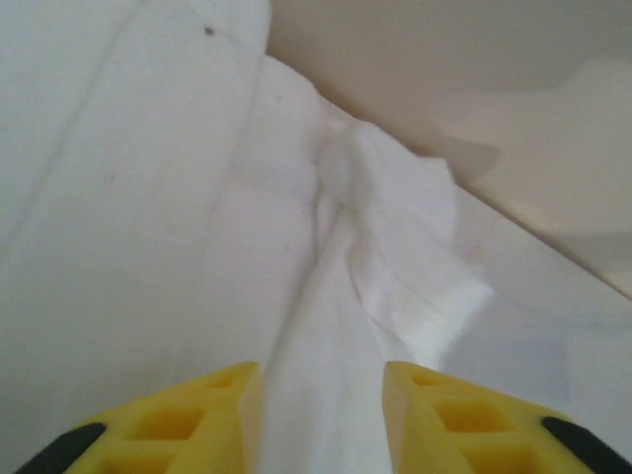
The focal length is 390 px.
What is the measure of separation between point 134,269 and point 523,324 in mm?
250

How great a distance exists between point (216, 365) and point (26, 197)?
6.7 centimetres

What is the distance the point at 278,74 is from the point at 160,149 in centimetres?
5.9

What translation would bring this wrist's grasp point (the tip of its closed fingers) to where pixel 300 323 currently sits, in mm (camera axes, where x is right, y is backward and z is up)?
(-7, -46, 4)

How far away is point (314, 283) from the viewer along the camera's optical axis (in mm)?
147

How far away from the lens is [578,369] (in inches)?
12.36

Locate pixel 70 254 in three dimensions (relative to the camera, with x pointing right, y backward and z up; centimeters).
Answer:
(-6.2, -9.7, -0.4)

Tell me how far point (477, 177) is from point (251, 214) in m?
0.148

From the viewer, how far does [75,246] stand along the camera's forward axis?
98 millimetres

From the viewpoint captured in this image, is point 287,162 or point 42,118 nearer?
point 42,118

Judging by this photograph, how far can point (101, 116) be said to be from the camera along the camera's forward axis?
0.106 meters

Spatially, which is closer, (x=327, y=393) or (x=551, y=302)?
(x=327, y=393)

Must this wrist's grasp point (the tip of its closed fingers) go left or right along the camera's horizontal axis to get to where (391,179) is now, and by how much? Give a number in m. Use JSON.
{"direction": "right", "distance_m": 0.034}

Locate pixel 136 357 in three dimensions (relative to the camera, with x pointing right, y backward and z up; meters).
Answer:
(-0.048, -0.103, -0.032)

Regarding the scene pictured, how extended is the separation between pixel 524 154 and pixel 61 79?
0.647 ft

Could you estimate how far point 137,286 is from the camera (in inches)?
4.17

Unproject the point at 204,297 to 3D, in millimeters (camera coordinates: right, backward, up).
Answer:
(-34, -118, -19)

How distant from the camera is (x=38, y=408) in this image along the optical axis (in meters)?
0.088

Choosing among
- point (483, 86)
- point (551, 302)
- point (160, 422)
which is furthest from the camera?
point (551, 302)

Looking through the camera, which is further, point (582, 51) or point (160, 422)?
point (582, 51)

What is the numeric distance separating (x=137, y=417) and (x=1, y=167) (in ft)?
0.224

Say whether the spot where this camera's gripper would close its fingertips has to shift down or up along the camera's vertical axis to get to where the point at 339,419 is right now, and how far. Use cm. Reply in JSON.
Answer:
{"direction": "down", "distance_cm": 3.4}

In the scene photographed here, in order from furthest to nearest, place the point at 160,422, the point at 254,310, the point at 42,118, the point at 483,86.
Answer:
the point at 483,86
the point at 254,310
the point at 42,118
the point at 160,422

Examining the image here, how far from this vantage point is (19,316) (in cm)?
8.8

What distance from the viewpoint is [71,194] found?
0.099 m

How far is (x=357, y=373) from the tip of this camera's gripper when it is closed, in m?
0.066

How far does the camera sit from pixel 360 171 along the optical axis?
0.562ft
